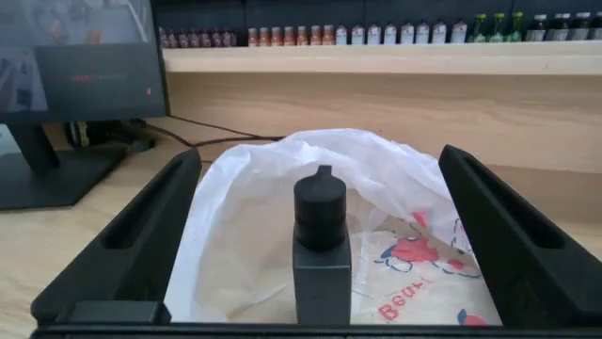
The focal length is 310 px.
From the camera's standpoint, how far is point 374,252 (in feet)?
1.043

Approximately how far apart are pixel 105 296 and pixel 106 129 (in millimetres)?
639

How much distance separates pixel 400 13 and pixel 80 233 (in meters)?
1.823

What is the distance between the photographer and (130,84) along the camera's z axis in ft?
1.369

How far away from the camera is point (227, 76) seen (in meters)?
0.519

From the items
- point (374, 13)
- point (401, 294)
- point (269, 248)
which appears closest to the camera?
point (401, 294)

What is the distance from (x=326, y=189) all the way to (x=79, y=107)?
1.378ft

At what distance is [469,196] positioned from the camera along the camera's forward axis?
3.99 inches

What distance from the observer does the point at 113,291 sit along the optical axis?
64 mm

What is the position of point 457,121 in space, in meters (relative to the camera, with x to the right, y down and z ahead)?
(0.238, -0.075, 0.455)

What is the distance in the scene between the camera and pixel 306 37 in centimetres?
174.3

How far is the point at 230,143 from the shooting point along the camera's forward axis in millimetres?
560

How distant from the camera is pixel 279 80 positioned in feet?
1.636

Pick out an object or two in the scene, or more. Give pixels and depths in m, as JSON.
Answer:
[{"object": "bottle", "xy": [321, 259], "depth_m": 0.170}, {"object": "bag", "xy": [254, 197], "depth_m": 0.271}]

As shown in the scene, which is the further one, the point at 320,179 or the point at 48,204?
the point at 48,204

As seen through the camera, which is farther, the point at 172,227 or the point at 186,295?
the point at 186,295

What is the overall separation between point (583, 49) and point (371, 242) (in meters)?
0.305

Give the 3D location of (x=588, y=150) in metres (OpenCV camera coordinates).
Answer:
(0.405, -0.029, 0.423)
